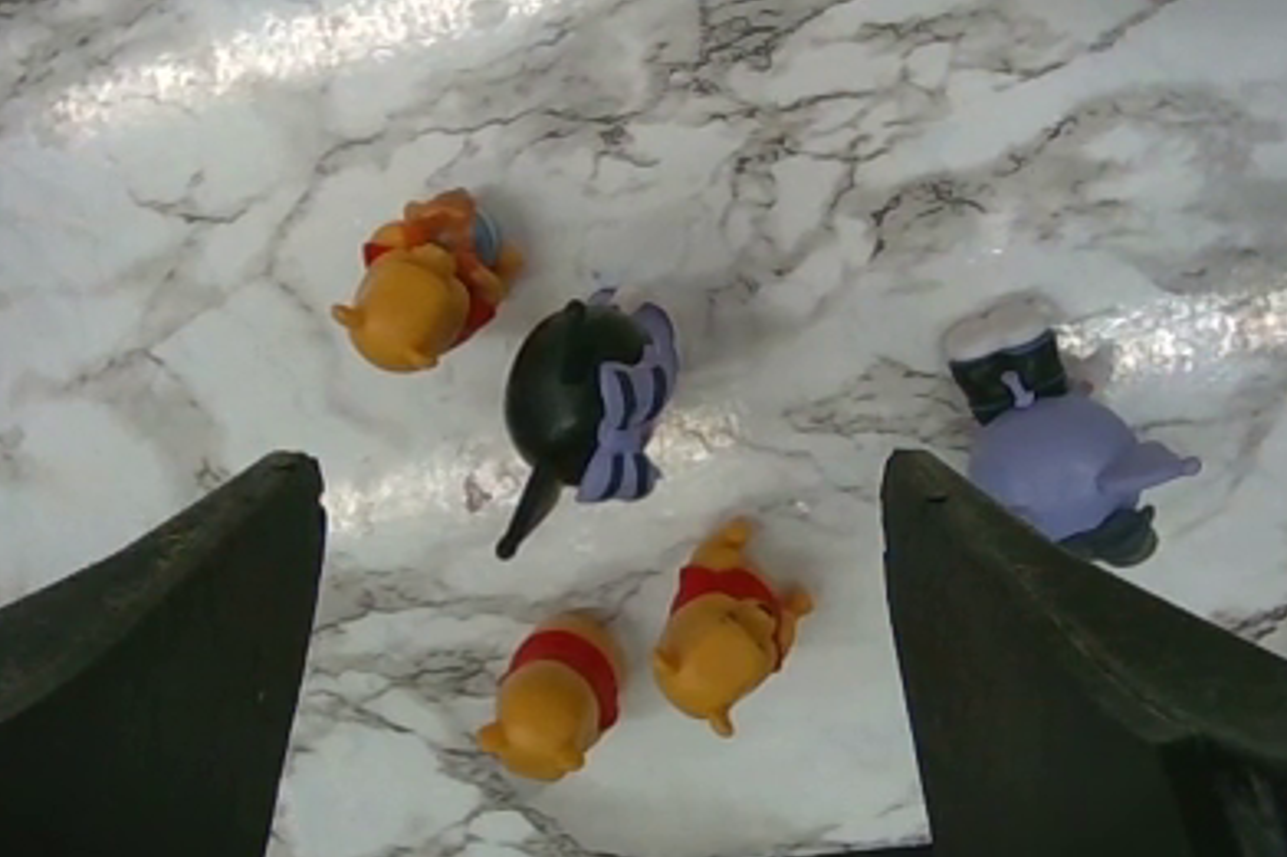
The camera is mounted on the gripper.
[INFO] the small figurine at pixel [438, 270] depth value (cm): 27
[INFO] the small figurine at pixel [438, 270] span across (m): 0.03
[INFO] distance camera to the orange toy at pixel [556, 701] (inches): 11
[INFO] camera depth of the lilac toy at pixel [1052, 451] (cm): 26
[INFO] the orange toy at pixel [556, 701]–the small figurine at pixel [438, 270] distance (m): 0.10
